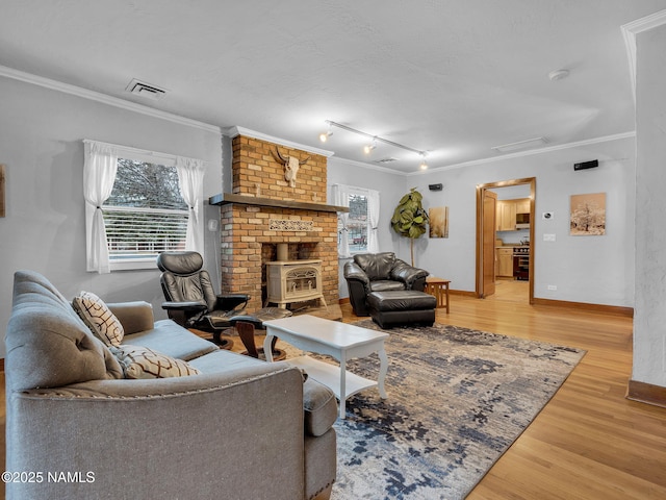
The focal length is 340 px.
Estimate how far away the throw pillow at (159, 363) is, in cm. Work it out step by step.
Edge pixels: (109, 348), (198, 373)
Physical size ≈ 32.9 cm
Size in the image = √((198 - 109)² + (373 - 348)²) = 92 px
Depth = focal length × physical size / size in the image = 340 × 32.9 / 92 = 121.6 cm
